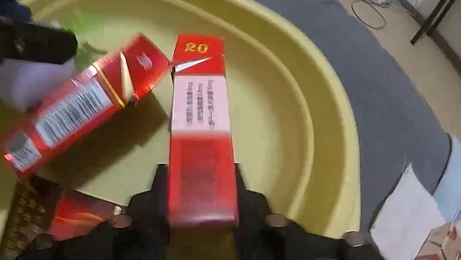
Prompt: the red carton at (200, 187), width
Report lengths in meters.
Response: 0.022 meters

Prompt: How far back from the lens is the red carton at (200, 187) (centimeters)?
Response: 8.7 centimeters

